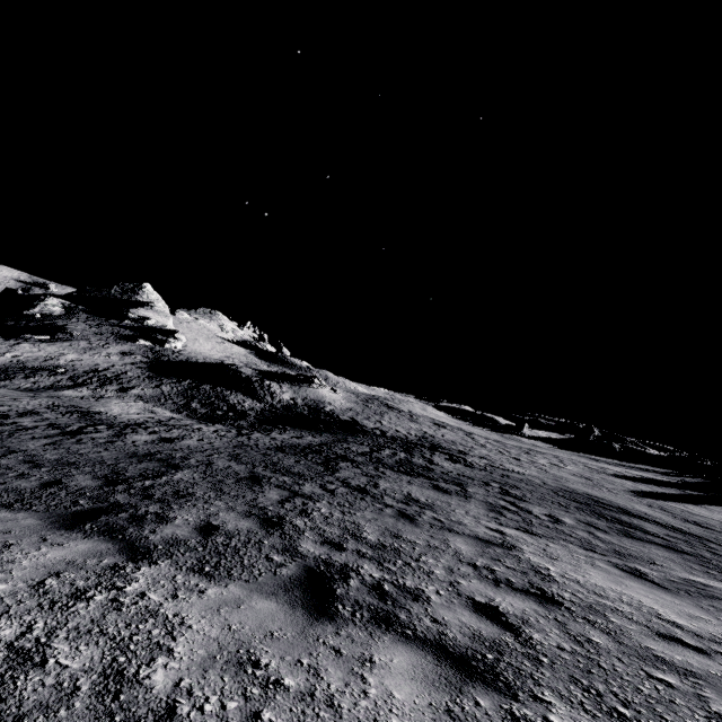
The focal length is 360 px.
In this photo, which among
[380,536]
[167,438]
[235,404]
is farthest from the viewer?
[235,404]

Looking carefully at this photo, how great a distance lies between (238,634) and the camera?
3.05m

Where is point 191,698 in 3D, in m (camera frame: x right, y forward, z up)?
(-1.06, 2.26, -2.12)

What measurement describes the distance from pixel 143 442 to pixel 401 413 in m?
34.8

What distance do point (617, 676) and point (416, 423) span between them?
3669 cm

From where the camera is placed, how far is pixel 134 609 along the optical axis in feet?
10.6

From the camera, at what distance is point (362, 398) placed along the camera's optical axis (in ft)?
168

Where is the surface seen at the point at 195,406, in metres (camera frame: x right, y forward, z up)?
(-13.38, 29.22, -3.70)

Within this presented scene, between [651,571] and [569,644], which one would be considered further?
[651,571]

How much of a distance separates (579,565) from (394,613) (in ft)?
14.2

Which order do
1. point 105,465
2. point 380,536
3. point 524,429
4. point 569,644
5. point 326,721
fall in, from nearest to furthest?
point 326,721 → point 569,644 → point 380,536 → point 105,465 → point 524,429

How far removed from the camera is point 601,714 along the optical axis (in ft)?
8.75

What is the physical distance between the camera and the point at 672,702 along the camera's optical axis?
2896 millimetres

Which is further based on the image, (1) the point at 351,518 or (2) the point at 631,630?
(1) the point at 351,518

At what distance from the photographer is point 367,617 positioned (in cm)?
364

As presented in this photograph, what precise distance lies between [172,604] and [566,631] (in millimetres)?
4034

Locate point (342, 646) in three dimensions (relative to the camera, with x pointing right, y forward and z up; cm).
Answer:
(-16, 308, -244)

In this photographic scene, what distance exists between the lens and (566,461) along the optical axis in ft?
98.2

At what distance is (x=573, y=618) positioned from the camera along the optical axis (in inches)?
162

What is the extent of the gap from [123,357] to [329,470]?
40.9m

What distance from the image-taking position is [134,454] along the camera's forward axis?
36.3 ft

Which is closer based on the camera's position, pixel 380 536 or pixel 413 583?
pixel 413 583

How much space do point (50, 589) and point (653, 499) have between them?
23.7 metres
